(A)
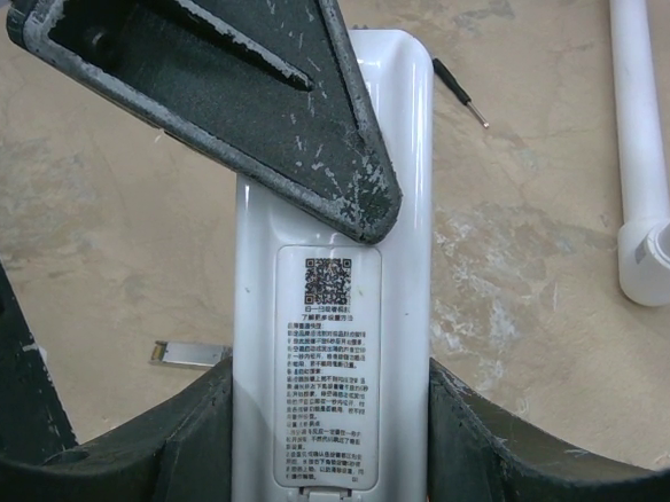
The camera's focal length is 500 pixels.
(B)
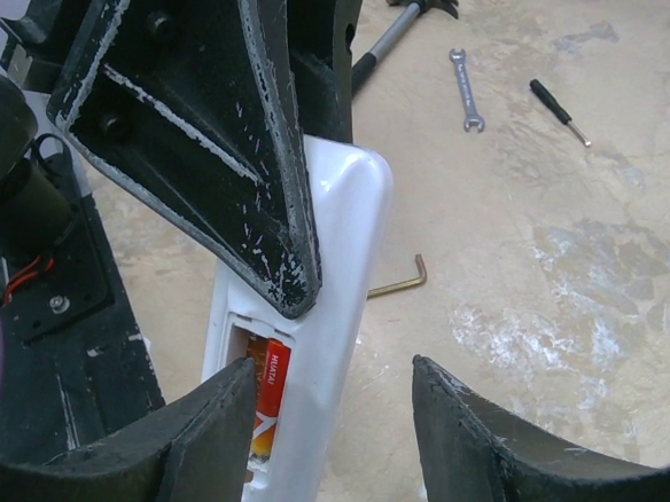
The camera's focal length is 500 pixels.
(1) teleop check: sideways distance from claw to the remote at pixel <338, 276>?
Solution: right by 0.2 cm
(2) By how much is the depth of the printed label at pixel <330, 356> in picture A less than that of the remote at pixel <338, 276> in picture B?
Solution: 2.3 cm
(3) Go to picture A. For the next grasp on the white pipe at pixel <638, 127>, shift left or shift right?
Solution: right
